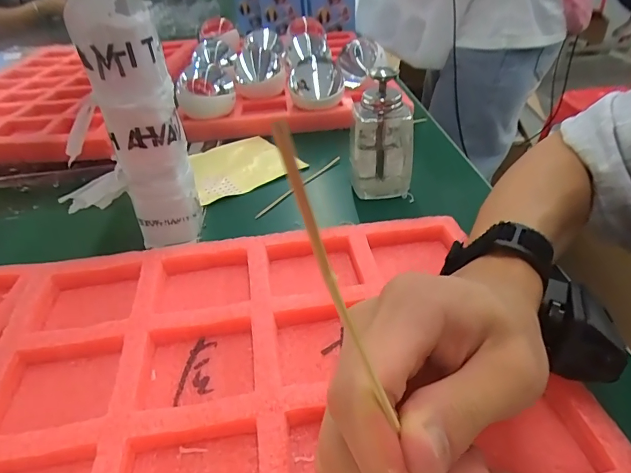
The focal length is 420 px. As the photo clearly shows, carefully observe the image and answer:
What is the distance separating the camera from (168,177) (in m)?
0.346

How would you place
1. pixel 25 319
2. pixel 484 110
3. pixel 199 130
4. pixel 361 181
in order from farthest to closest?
1. pixel 484 110
2. pixel 199 130
3. pixel 361 181
4. pixel 25 319

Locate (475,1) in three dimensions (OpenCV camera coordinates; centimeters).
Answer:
(33.1, -48.7, 87.3)

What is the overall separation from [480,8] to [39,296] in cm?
94.2

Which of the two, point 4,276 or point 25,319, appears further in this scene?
point 4,276

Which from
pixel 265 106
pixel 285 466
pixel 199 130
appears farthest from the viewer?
pixel 265 106

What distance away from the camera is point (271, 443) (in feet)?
0.673

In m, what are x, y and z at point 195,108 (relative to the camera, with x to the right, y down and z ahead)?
(-0.162, -0.173, 0.569)

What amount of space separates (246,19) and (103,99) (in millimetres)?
1100

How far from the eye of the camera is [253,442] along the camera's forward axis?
0.723ft

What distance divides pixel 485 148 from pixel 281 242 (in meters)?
0.794

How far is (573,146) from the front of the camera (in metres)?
0.336

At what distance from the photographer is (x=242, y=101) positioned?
62.2cm

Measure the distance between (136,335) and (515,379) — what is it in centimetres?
21.7

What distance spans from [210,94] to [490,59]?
608 mm

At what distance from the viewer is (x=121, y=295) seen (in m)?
0.313

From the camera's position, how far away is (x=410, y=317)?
0.137 metres

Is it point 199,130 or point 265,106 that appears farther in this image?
point 265,106

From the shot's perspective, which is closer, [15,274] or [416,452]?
[416,452]

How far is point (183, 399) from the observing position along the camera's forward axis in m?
0.243

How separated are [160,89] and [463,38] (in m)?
0.770

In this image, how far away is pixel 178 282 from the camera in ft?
1.055

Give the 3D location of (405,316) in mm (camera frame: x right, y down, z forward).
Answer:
(29, 26, 136)
